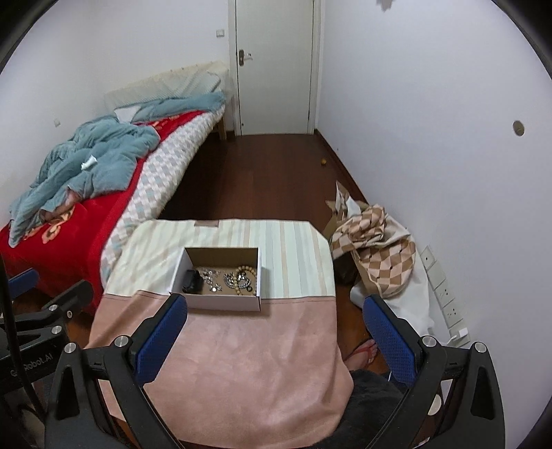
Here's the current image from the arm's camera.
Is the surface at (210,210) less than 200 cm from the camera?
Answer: Yes
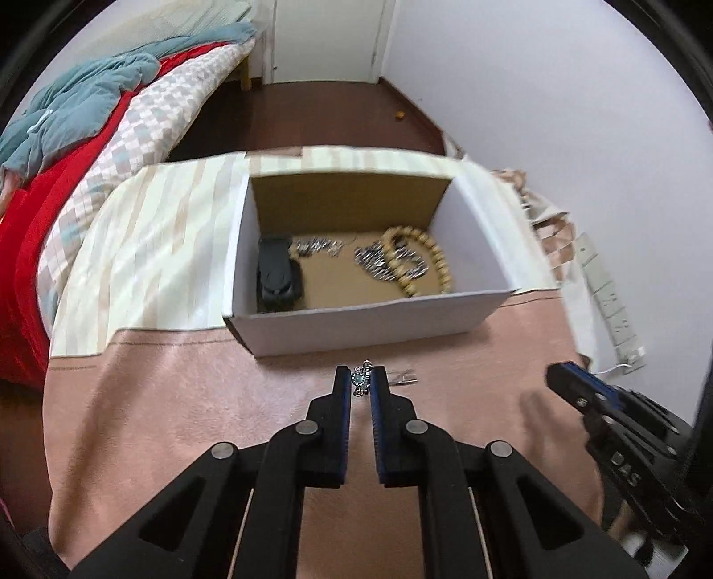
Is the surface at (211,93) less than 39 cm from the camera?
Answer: No
